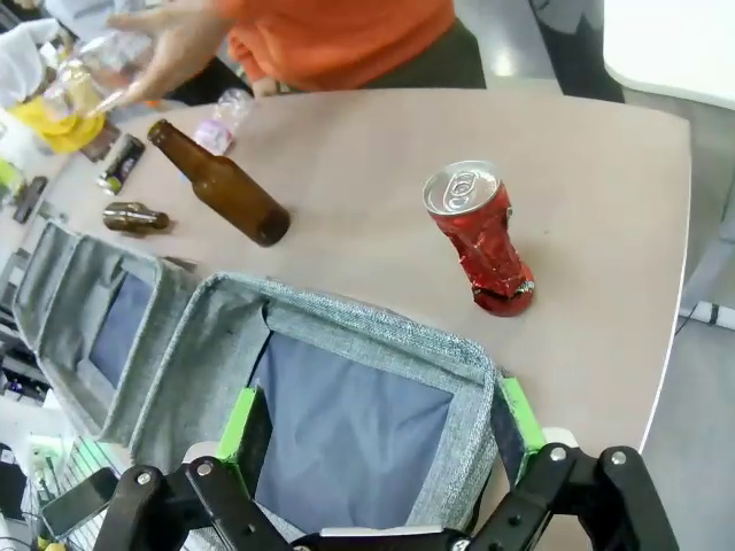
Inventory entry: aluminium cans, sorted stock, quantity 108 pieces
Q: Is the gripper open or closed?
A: The gripper is open, with its fingers spread apart.
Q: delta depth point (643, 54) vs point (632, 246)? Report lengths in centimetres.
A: Approximately 6.8 cm.
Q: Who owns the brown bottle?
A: Can't tell from the photo.
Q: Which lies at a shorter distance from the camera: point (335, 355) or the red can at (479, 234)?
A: The red can at (479, 234).
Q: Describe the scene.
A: A black gripper with green-edged fingers is above grey fabric bins beside a light-coloured table. A crumpled can, a brown bottle and some other containers are on the table. A person in an orange top stands on the far side, holding something clear.
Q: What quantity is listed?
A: 108 pieces
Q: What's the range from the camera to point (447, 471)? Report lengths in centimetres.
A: Approximately 28.3 cm.
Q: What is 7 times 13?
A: 7 times 13 is 91.
